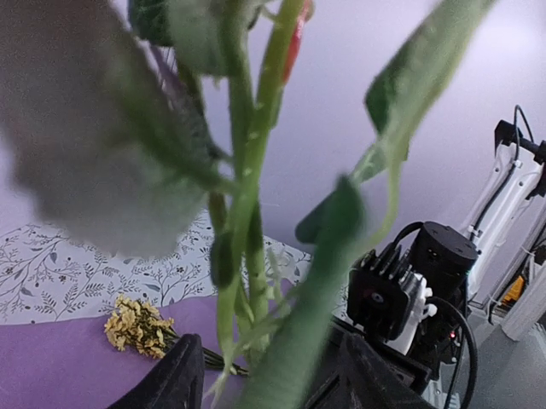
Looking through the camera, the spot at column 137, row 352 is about 32.5cm away.
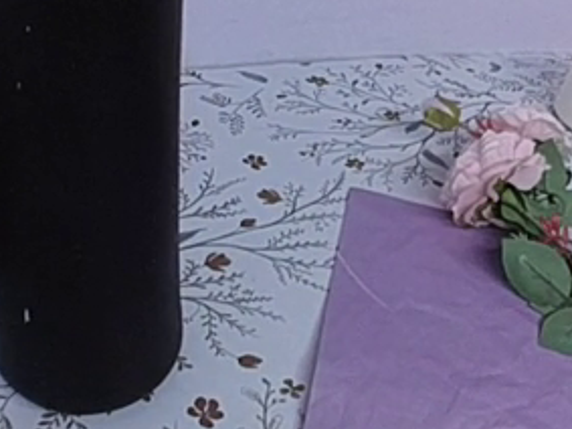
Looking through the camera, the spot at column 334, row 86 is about 59.6cm away.
